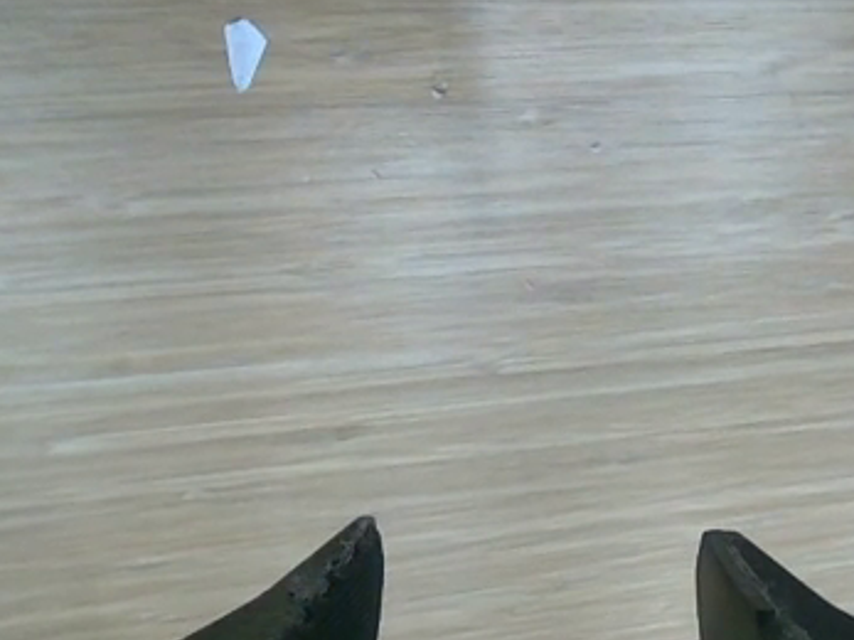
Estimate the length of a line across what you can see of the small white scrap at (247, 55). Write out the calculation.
Physical size ≈ 1.4 cm
Edges: (243, 18), (251, 78)
Apparent size = √((251 − 243)² + (78 − 18)²) = 61 px
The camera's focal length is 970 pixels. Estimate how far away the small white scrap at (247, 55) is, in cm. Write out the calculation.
Distance from the camera = focal length × physical size ÷ apparent size = 970 × 1.4 ÷ 61 = 22.3 cm
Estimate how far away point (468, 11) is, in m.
0.23
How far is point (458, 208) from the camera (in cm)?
26.0
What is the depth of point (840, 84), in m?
0.27
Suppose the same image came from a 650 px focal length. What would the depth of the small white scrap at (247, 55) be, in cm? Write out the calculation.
Distance from the camera = focal length × physical size ÷ apparent size = 650 × 1.4 ÷ 61 = 14.9 cm
